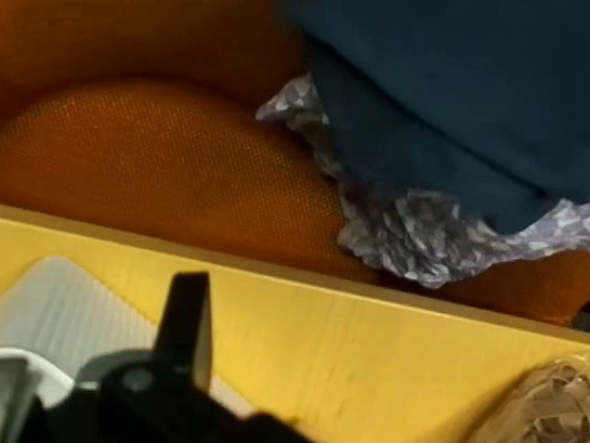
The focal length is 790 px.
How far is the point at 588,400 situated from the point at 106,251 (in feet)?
1.09

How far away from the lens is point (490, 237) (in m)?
0.56

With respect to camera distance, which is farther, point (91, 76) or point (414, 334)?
point (91, 76)

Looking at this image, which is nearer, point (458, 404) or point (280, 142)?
point (458, 404)

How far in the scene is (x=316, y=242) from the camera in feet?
2.92

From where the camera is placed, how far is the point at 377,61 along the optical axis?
0.41 metres

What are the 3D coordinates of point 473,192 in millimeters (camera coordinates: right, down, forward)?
(94, -16, 421)

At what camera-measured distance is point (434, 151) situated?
1.367 feet

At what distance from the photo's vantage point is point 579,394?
0.54 m

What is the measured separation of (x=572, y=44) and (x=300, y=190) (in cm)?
49.9

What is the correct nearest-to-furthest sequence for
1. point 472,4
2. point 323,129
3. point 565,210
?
point 472,4
point 565,210
point 323,129

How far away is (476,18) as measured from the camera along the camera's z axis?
0.39 meters

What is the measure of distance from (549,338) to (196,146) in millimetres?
429

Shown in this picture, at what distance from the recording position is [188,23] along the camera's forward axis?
60.5 centimetres

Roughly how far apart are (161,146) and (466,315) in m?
0.41

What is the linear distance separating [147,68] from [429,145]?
0.41 meters

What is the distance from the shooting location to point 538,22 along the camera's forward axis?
15.38 inches

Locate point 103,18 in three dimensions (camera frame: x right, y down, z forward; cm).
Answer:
(-14.4, -15.2, 59.6)

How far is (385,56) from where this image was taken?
409 mm

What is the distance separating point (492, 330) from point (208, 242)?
1.305 ft

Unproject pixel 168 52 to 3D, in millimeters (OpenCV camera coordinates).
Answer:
(-110, -148, 692)

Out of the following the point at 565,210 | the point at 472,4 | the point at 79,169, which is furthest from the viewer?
the point at 79,169
